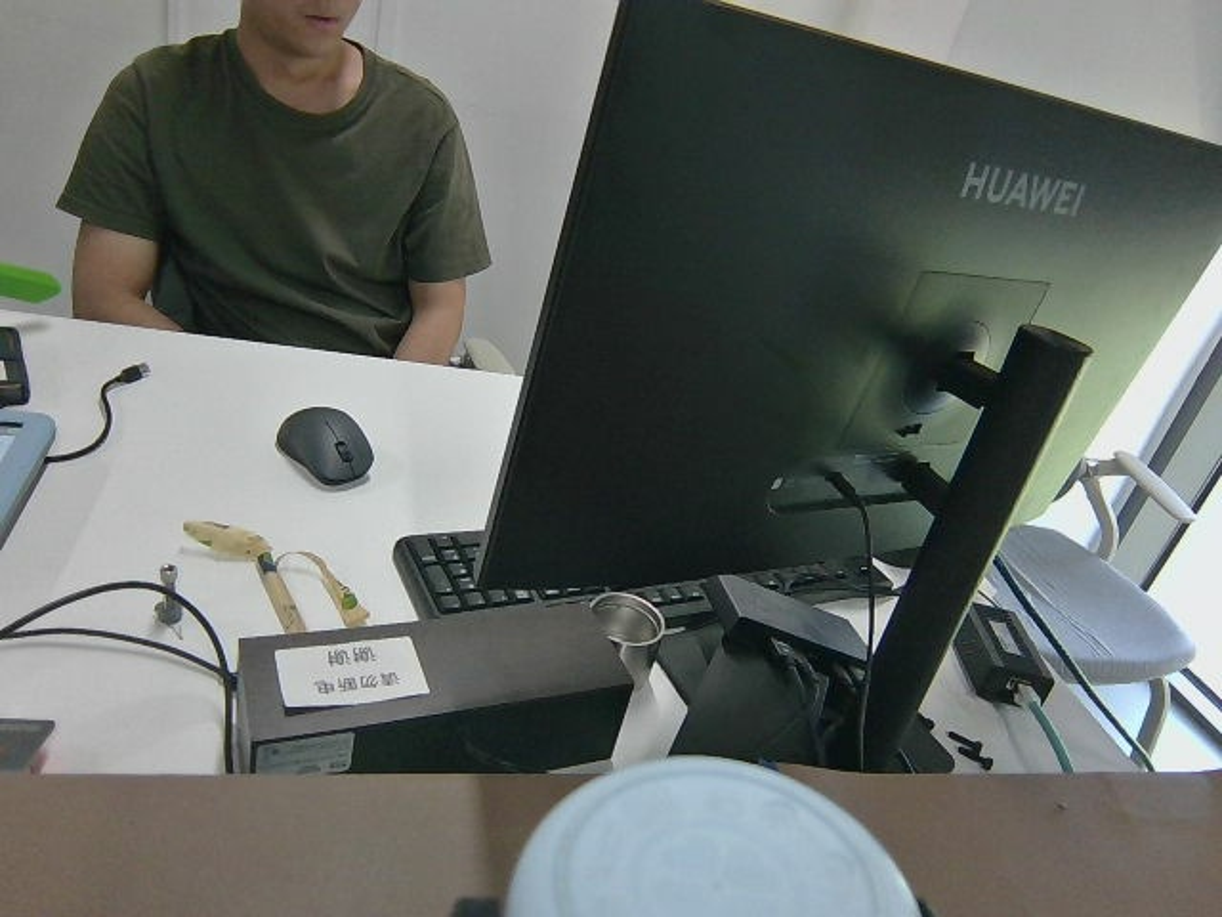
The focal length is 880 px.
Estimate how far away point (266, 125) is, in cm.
111.3
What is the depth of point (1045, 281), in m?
0.541
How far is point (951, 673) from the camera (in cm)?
75.8
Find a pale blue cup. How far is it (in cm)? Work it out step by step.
Pixel: (711, 839)
Opposite edges: (529, 836), (873, 836)
Span in the image = 873 − 529 = 344 px
Physical span ≈ 6.1 cm
Distance from the camera = focal length × physical span ÷ span in the image = 880 × 6.1 ÷ 344 = 15.6 cm
